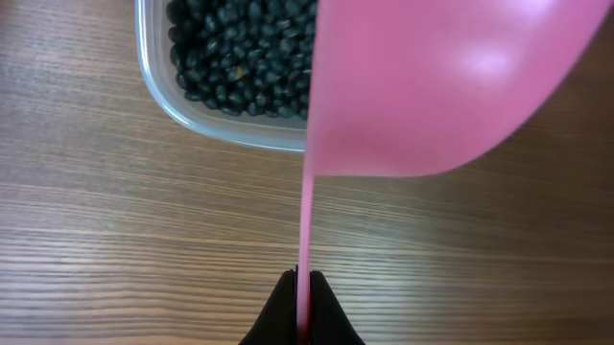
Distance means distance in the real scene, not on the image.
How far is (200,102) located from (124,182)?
4.36 inches

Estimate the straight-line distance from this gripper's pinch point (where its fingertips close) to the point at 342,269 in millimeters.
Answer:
201

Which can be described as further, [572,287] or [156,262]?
[572,287]

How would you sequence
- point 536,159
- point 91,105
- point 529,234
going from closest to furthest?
point 91,105
point 536,159
point 529,234

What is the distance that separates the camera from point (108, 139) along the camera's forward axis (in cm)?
22.5

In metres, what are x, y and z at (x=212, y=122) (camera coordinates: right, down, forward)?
(-0.048, -0.026, 0.164)

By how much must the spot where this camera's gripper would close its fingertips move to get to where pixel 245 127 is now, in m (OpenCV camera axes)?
(-0.031, -0.059, 0.073)

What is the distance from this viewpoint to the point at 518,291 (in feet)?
1.062

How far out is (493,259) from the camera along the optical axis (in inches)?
12.05

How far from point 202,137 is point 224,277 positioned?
12.3 cm

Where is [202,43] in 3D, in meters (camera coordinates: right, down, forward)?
(-0.054, -0.069, 0.167)

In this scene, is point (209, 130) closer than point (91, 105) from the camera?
Yes

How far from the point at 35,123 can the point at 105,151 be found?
0.155ft

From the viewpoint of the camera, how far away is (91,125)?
0.220m

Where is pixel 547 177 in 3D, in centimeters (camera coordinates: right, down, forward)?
(22.7, 0.5, 28.7)

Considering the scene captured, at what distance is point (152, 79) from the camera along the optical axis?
150mm

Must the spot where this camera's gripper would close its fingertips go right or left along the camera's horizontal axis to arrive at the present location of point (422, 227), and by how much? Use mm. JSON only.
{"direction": "right", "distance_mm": 109}

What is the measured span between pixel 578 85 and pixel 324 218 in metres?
0.247

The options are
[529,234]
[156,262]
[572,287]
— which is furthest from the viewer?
[572,287]

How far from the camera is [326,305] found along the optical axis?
0.070 m

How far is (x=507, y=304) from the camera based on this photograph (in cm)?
32.6

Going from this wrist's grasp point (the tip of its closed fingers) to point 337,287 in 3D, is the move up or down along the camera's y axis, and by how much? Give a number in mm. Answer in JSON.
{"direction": "down", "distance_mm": 73}

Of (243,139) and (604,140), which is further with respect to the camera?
(604,140)

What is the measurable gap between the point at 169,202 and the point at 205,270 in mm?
68

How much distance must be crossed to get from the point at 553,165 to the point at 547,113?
0.051 meters

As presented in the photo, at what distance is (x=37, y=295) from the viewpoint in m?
0.251

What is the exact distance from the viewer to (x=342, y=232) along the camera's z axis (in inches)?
10.76
